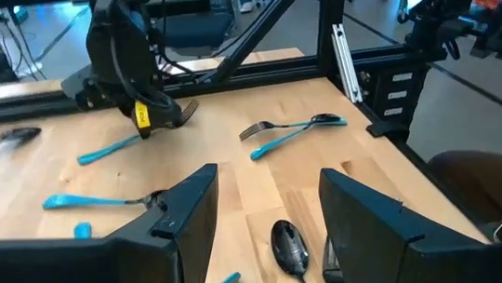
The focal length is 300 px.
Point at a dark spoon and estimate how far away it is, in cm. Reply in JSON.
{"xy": [290, 251], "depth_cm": 28.6}
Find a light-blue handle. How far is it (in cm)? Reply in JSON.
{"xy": [88, 158], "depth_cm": 43.4}
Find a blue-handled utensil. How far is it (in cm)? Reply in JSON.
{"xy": [323, 118], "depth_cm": 47.4}
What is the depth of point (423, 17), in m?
0.61
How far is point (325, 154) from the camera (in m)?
0.42
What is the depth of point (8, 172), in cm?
42.1
